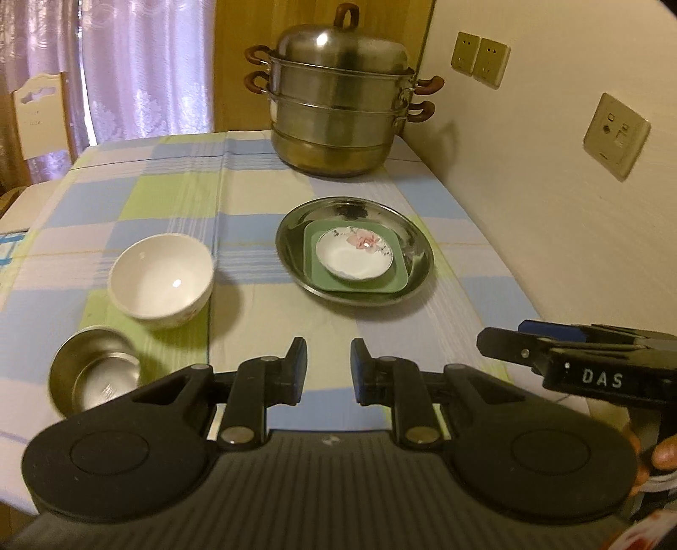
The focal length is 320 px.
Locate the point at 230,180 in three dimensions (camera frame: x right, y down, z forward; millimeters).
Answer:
(-188, -167, 561)

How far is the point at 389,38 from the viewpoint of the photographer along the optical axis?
44.9cm

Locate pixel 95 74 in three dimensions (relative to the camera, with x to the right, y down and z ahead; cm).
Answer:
(-120.0, -99.5, 103.6)

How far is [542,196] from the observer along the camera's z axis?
0.405m

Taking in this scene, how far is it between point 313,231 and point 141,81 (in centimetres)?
146.2

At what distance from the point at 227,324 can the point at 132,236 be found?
0.236m

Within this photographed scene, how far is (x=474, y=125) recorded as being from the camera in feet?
1.771

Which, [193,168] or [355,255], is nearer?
[355,255]

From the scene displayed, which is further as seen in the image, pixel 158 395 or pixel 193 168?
pixel 193 168

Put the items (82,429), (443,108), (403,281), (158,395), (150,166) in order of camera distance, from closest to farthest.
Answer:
1. (82,429)
2. (158,395)
3. (403,281)
4. (150,166)
5. (443,108)

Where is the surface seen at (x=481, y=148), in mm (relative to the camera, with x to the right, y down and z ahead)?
(295, -236, 535)

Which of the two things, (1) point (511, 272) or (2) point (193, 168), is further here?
(2) point (193, 168)

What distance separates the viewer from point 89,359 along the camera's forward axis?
269 mm

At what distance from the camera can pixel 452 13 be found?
1.663 feet

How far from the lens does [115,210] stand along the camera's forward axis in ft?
1.511

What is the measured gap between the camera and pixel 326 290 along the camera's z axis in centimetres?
39.8

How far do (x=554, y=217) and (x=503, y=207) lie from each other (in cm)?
12.0

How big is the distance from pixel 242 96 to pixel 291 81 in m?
0.251

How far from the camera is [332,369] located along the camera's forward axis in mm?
328

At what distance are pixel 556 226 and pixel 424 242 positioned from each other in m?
0.215

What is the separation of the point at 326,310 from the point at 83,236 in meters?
0.419

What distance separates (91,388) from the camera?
0.833 feet

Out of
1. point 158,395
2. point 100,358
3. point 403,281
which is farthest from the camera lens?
point 403,281
